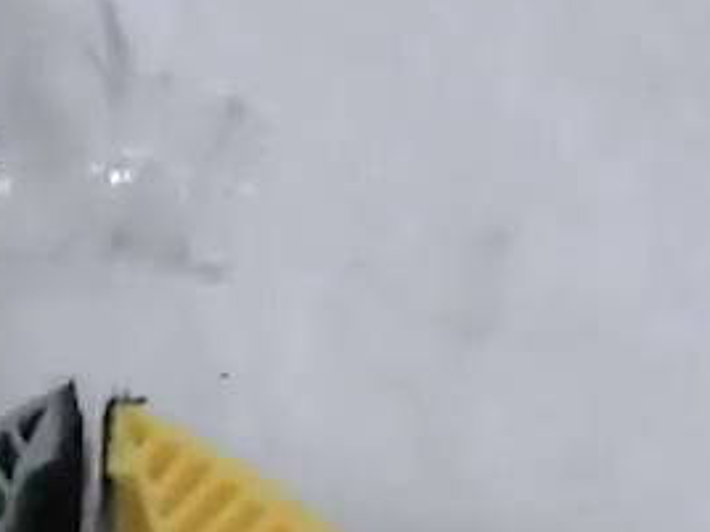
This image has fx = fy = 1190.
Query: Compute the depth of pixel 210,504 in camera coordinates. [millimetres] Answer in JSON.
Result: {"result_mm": 111}
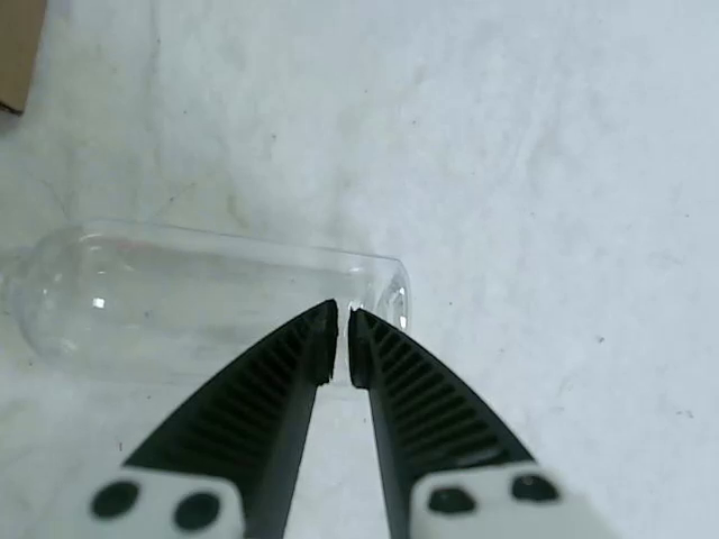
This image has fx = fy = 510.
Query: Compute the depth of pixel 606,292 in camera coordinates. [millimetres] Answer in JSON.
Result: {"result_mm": 187}
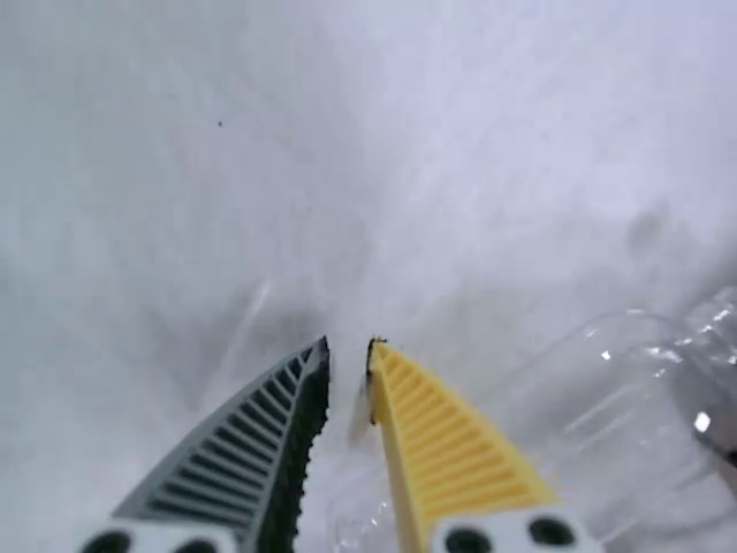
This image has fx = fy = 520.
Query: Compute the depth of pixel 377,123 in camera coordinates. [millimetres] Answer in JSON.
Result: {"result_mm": 125}
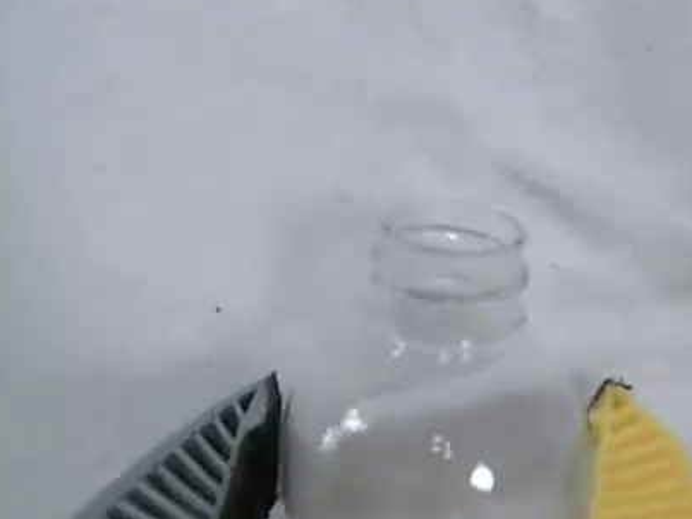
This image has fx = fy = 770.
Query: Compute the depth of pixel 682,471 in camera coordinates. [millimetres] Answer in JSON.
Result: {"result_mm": 104}
